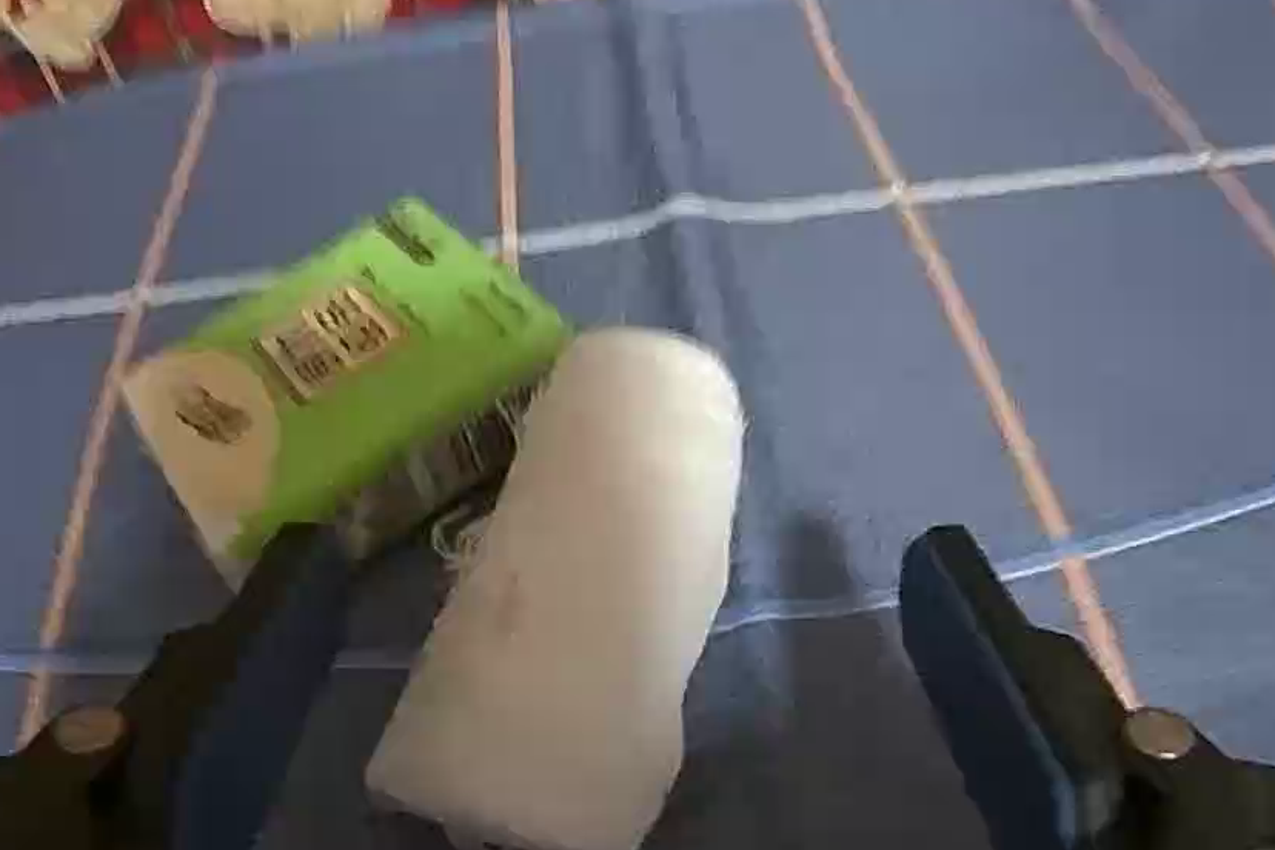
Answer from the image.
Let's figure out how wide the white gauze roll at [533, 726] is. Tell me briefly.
I'd estimate 3.5 cm.

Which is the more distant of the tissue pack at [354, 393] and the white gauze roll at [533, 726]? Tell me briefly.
The tissue pack, it's more distant.

